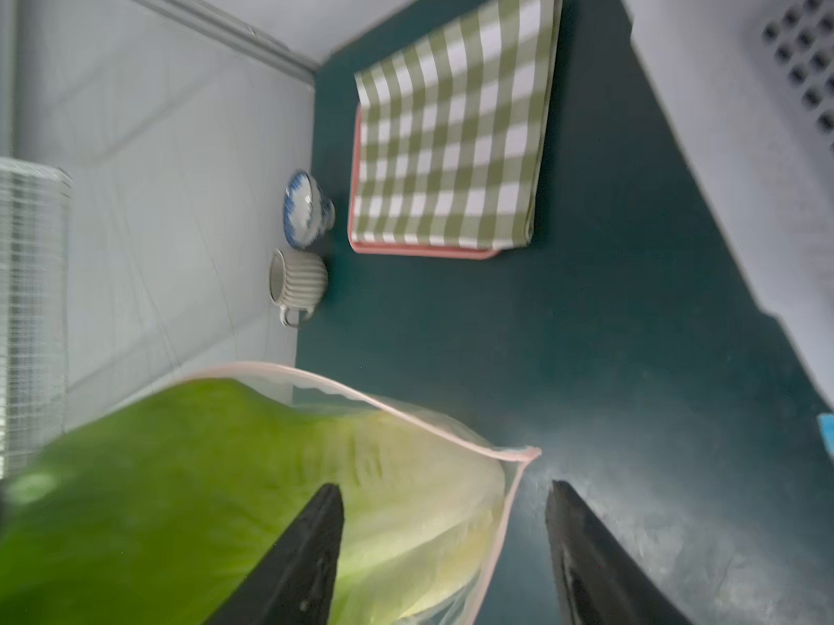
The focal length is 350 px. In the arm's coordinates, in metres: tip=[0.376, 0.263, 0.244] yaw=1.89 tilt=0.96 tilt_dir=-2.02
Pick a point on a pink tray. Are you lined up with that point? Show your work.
Pink tray: at (427, 250)
Where the gripper would land if lowered vertically: (669, 416)
Error right in the picture ≈ -0.236 m
Error up in the picture ≈ 0.159 m
Picture right, in the arm's axes = (cos(yaw), sin(yaw)) = (cos(1.89), sin(1.89)) = (-0.314, 0.949)
Picture up, in the arm's axes = (-sin(yaw), cos(yaw)) = (-0.949, -0.314)
Move = error right × picture right + error up × picture up = -0.236 × (-0.314, 0.949) + 0.159 × (-0.949, -0.314) = (-0.077, -0.274) m
Target = tip + move = (0.376, 0.263) + (-0.077, -0.274) = (0.299, -0.011) m
Distance to move = √((-0.077)² + (-0.274)²) = 0.285 m
Lined up (within 0.02 m)? 0.285 ≥ 0.02, so no
